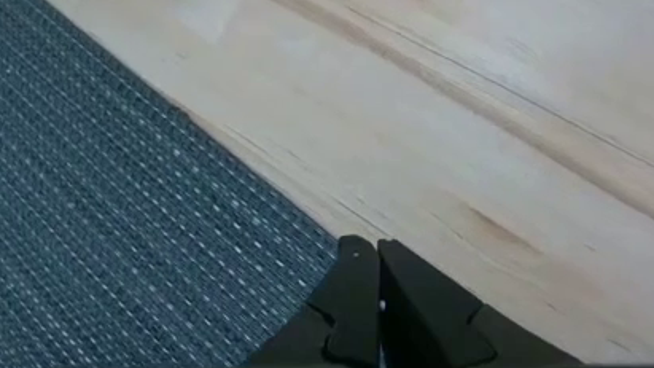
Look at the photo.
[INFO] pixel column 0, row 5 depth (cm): 22.9
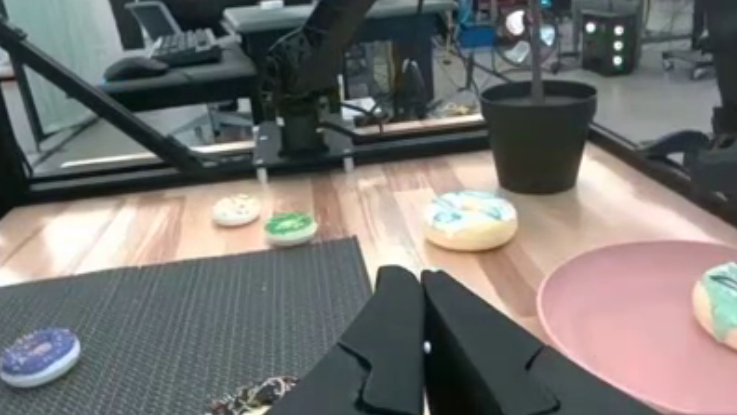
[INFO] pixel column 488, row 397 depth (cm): 6.6
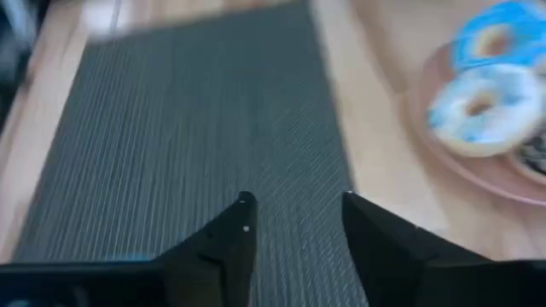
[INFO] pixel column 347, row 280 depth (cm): 22.9
